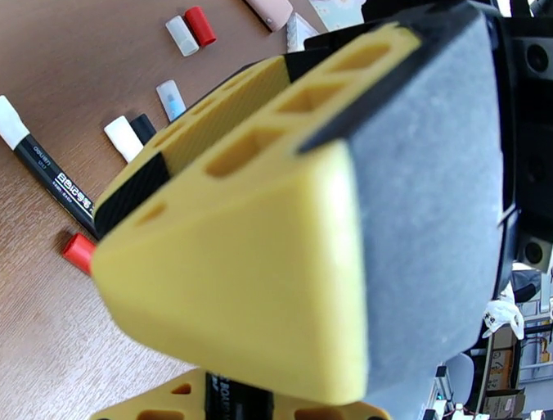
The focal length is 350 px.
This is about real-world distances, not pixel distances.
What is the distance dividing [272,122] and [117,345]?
0.650 feet

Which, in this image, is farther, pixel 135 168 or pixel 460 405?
pixel 460 405

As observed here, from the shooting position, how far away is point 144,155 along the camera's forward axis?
7.5 cm

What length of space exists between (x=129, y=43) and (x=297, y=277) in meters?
0.263

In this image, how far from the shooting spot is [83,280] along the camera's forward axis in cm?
17.9

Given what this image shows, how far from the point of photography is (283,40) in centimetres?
39.4

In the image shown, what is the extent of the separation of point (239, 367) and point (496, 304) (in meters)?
0.942

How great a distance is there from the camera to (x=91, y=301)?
0.181m

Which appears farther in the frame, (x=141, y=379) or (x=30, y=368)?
(x=141, y=379)

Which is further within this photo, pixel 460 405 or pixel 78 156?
pixel 460 405

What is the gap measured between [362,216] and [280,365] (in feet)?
0.070

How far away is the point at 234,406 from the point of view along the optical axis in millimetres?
73

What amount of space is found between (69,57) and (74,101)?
0.118 feet

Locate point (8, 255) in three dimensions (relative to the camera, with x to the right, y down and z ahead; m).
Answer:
(-0.147, 0.026, 0.146)

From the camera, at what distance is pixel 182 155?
2.90 inches

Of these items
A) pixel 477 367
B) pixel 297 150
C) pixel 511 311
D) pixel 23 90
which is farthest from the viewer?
pixel 477 367

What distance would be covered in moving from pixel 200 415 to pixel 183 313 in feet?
0.126

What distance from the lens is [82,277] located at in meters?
0.179

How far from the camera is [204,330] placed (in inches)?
1.68

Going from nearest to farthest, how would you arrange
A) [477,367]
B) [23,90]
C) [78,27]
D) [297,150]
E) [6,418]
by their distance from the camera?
[297,150]
[6,418]
[23,90]
[78,27]
[477,367]

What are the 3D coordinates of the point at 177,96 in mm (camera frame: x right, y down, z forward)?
(-73, -86, 243)

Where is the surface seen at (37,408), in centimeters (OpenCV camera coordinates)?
(-13.6, 11.7, 13.6)

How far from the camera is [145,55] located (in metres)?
0.238
